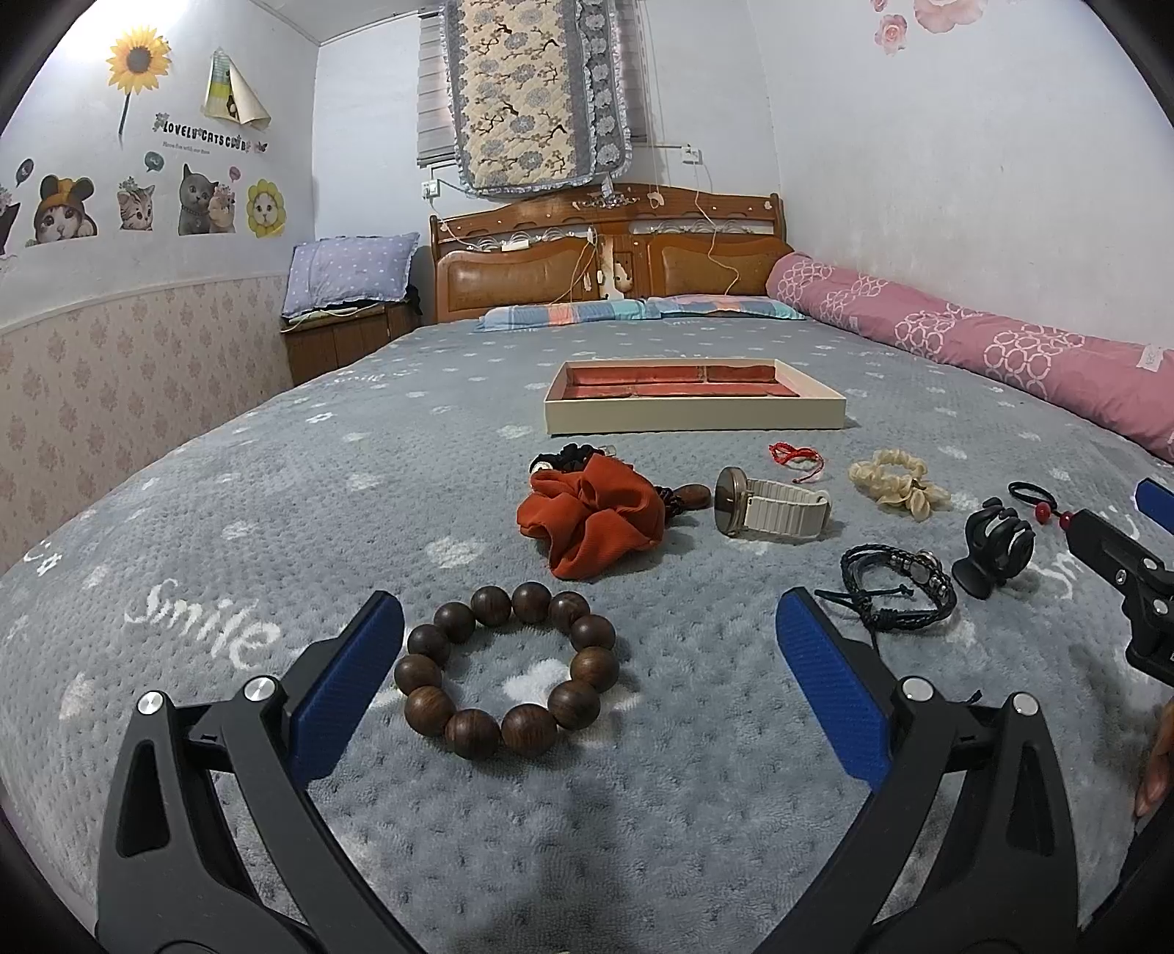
What horizontal direction, left or right, takes the orange scrunchie located at <596, 514> to the shallow beige tray located at <817, 409> in this picture?
=> right
Must the cream scrunchie located at <890, 488> go left or right to be in the horizontal centre of the picture?
=> left
Measured from the camera's view, what's the offset of the cream scrunchie located at <890, 488> from the cream strap located at <789, 511> in left/right, up/down and forward/back? Measure in centimetres.
=> 10.4 cm to the right, 1.1 cm up, 3.1 cm forward
Compared with the shallow beige tray located at <817, 409>, which side is the headboard located at <577, 243> on in the image, left or right?
=> left
i need to know: does the orange scrunchie located at <596, 514> go farther from the camera or closer to the camera when it's moved to the shallow beige tray located at <817, 409>?
=> farther
Is the orange scrunchie located at <596, 514> too wide to be grasped by fingers that can open only to 9 cm? Write 1 for yes and 0 for no.
=> 0
Please state whether the headboard located at <577, 243> is down or up from the orange scrunchie located at <596, 514> in the image frame.
=> up
i need to know: does the cream scrunchie located at <890, 488> go farther from the camera or closer to the camera when it's moved to the headboard located at <577, 243>?
=> farther
